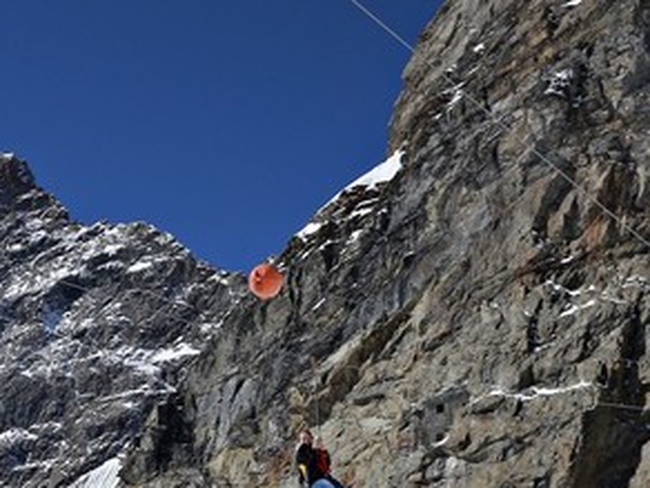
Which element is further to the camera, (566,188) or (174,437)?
(174,437)

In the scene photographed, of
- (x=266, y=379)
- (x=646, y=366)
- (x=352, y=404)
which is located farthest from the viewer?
(x=266, y=379)

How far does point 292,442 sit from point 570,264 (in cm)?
1463

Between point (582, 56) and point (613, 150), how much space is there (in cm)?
519

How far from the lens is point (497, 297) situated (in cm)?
4946

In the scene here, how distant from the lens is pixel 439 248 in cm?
5317

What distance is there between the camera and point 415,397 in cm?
5042

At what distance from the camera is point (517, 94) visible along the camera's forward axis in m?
54.6

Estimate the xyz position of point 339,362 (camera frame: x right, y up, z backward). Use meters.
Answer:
(0.54, -4.38, -55.16)

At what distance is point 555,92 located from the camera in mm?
51588

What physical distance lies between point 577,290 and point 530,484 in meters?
6.56

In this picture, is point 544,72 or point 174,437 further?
point 174,437

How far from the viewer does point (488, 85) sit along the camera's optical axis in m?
56.9

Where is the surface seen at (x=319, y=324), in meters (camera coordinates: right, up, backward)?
(-0.22, -3.22, -59.66)

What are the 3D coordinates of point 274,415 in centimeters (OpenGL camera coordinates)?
(-202, -696, -6018)

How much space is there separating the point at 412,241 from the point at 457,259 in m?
3.31

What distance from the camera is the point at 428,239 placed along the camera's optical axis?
5403 centimetres

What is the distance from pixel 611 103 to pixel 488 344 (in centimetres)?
919

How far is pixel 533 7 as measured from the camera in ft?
191

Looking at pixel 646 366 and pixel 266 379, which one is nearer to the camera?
pixel 646 366

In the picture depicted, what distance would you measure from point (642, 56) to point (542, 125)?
398 cm

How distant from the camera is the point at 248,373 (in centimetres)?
6429

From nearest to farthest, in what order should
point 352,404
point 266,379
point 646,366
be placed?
point 646,366, point 352,404, point 266,379
